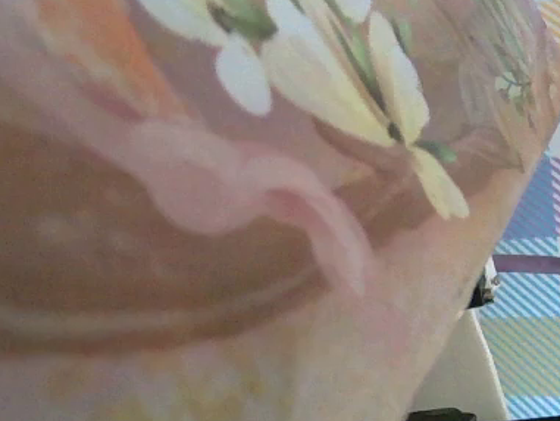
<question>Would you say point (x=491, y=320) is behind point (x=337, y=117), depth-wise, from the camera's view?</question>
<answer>yes</answer>
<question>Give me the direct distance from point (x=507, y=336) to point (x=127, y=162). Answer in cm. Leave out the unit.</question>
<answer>68.5</answer>
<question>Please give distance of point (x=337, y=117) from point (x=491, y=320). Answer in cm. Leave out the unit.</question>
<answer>66.3</answer>
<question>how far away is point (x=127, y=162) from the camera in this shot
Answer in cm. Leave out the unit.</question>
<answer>4.4</answer>
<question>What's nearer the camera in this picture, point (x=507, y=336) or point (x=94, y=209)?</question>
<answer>point (x=94, y=209)</answer>
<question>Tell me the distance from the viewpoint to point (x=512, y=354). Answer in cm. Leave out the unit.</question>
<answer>65.3</answer>
